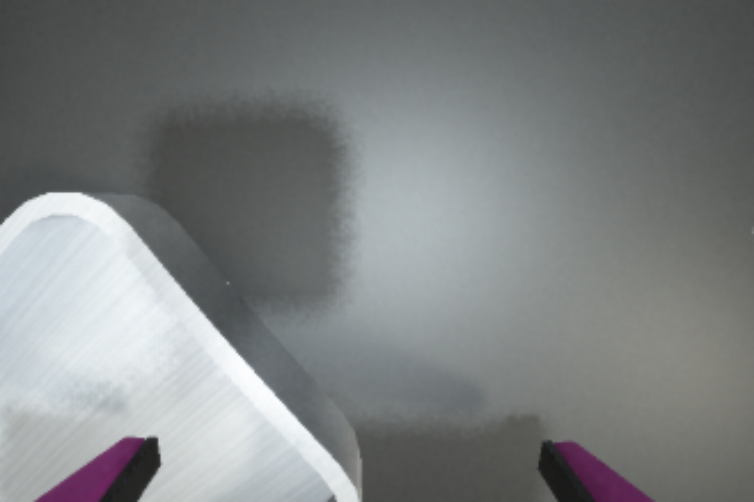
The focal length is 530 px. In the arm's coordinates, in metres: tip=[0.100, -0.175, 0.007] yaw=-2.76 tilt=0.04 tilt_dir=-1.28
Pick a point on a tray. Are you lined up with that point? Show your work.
Tray: at (92, 379)
Going straight down, the gripper lands at: (349, 423)
Error right in the picture: about -0.070 m
Error up in the picture: about 0.011 m
Picture right, in the arm's axes = (cos(yaw), sin(yaw)) = (cos(-2.76), sin(-2.76)) = (-0.928, -0.372)
Picture up, in the arm's axes = (-sin(yaw), cos(yaw)) = (0.372, -0.928)
Move = error right * picture right + error up * picture up = -0.070 * (-0.928, -0.372) + 0.011 * (0.372, -0.928) = (0.069, 0.016) m
New position = tip + move = (0.100, -0.175) + (0.069, 0.016) = (0.169, -0.159) m
Distance to move = sqrt(0.069^2 + 0.016^2) = 0.071 m
Lined up (within 0.02 m)? 0.071 >= 0.02, so no
